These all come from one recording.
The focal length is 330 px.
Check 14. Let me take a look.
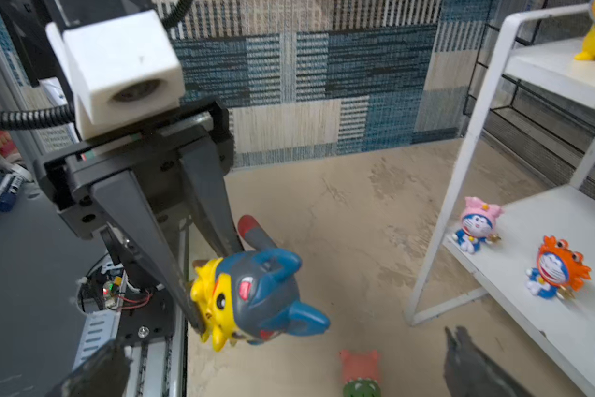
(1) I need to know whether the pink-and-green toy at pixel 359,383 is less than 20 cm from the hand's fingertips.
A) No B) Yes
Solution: A
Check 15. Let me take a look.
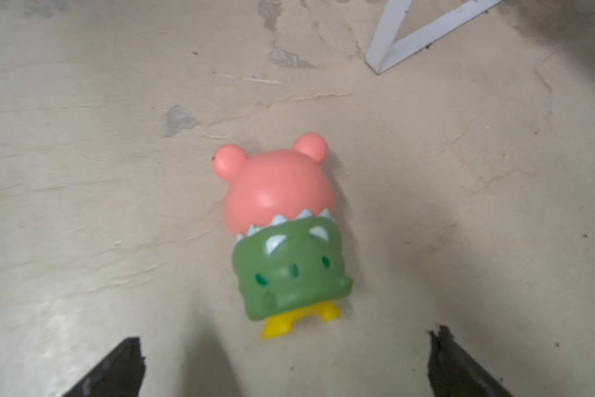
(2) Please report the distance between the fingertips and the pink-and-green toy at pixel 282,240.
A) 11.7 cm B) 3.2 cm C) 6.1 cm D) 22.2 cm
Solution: B
